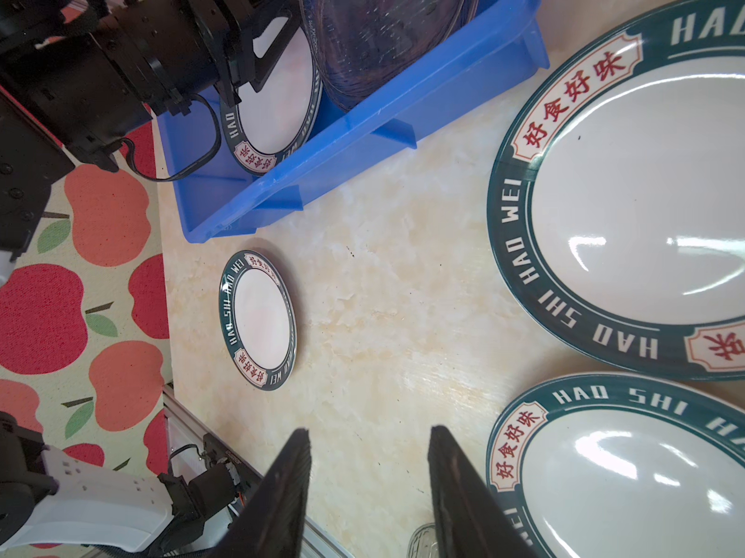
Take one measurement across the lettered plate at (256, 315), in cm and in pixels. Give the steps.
Real span ≈ 18.0 cm
Edges: (244, 250), (270, 389)
Apparent span = √((270 - 244)² + (389 - 250)²) = 141 px
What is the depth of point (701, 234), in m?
0.17
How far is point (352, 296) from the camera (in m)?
0.33
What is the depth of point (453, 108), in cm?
21.9
